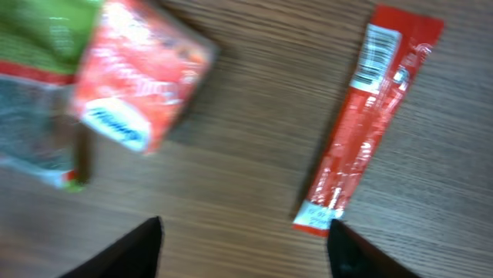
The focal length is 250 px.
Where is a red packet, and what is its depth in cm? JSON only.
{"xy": [149, 57], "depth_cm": 12.1}
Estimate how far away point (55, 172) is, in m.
0.169
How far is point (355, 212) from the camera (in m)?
0.190
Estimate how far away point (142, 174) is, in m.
0.189
